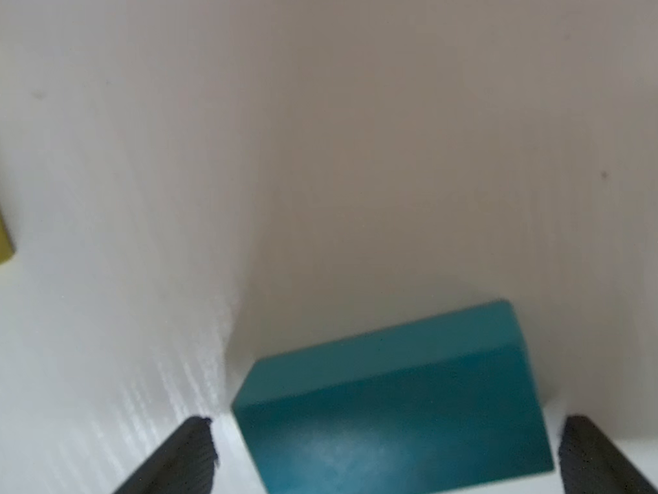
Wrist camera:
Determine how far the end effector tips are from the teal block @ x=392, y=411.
0.017 metres

